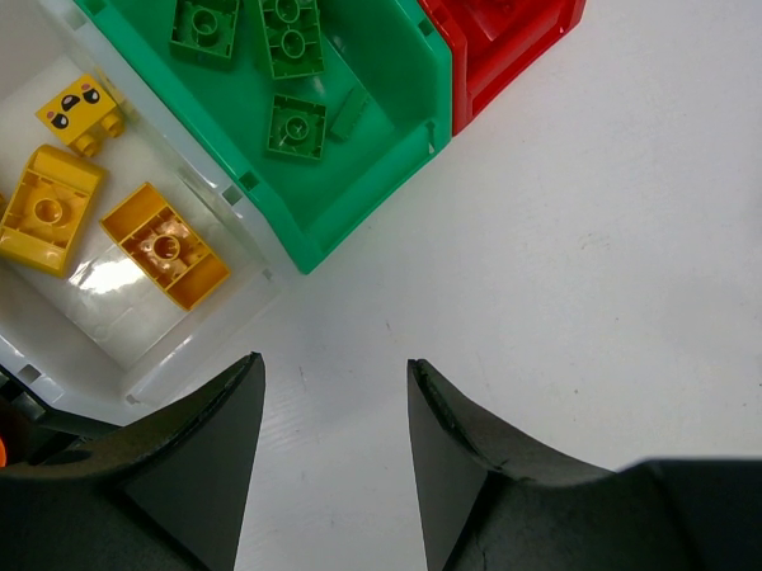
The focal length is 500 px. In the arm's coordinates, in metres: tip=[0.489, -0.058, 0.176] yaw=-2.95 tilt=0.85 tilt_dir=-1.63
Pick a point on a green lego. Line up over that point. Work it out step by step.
Green lego: pixel (205, 24)
Spot straight below the gripper: (273, 318)
Offset right in the image ≈ -0.039 m
Offset up in the image ≈ 0.157 m
Image right, in the arm's axes = (cos(yaw), sin(yaw)) = (cos(-2.95), sin(-2.95)) = (-0.982, -0.190)
Image up, in the arm's axes = (-sin(yaw), cos(yaw)) = (0.190, -0.982)
Move = offset right × image right + offset up × image up = -0.039 × (-0.982, -0.190) + 0.157 × (0.190, -0.982) = (0.068, -0.147) m
New position = tip + move = (0.489, -0.058) + (0.068, -0.147) = (0.557, -0.205) m
Distance to move = √(0.068² + (-0.147)²) = 0.162 m
Already lined up (within 0.02 m)? 0.162 ≥ 0.02, so no
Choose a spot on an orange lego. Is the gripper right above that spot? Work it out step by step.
Orange lego: pixel (147, 229)
Spot straight below the gripper: (273, 318)
Offset right in the image ≈ -0.066 m
Offset up in the image ≈ 0.048 m
Image right, in the arm's axes = (cos(yaw), sin(yaw)) = (cos(-2.95), sin(-2.95)) = (-0.982, -0.190)
Image up, in the arm's axes = (-sin(yaw), cos(yaw)) = (0.190, -0.982)
Move = offset right × image right + offset up × image up = -0.066 × (-0.982, -0.190) + 0.048 × (0.190, -0.982) = (0.074, -0.035) m
New position = tip + move = (0.489, -0.058) + (0.074, -0.035) = (0.563, -0.093) m
Distance to move = √(0.074² + (-0.035)²) = 0.082 m
Lined up (within 0.02 m)? 0.082 ≥ 0.02, so no
